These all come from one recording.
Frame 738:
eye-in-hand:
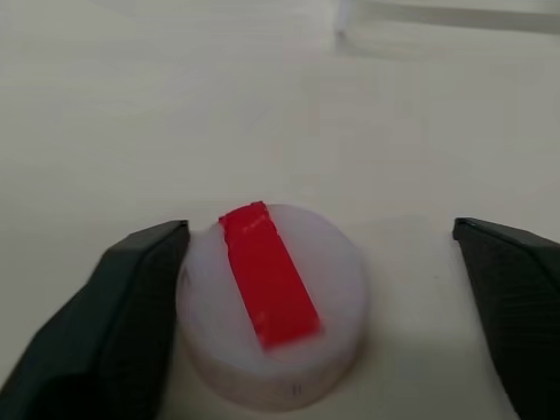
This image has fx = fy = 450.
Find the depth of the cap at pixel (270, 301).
9.0 centimetres

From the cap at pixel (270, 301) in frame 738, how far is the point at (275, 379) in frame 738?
1.4 centimetres

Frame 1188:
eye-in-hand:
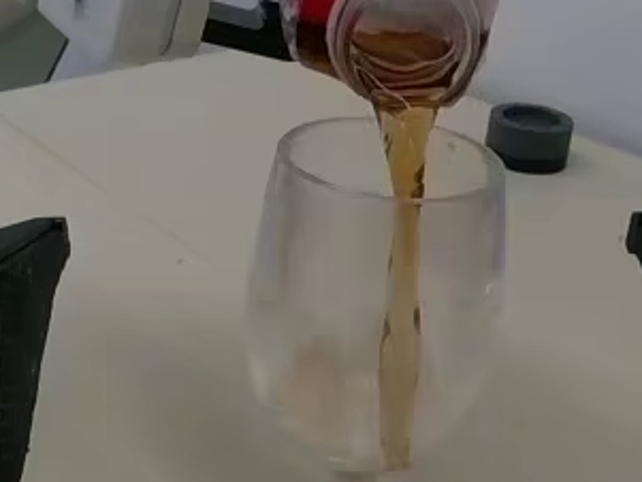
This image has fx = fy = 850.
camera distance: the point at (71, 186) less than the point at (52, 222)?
no

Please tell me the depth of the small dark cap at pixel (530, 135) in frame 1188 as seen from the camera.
66.2 centimetres

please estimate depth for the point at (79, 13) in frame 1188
22.0 centimetres

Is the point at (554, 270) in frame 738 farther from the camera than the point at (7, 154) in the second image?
no

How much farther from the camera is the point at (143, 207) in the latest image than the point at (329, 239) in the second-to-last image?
45.7 centimetres

